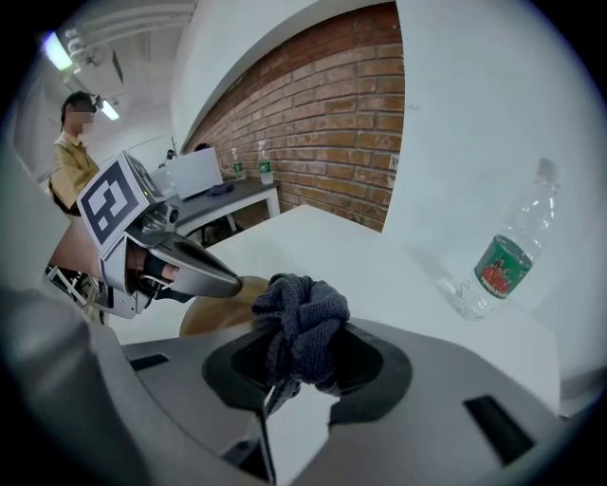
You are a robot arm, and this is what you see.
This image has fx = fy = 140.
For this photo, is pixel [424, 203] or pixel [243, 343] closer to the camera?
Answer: Pixel [243, 343]
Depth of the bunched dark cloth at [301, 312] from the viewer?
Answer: 3.4 inches
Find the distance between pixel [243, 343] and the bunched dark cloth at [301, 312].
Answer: 1.5 inches
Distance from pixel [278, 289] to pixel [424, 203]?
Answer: 11.2 inches
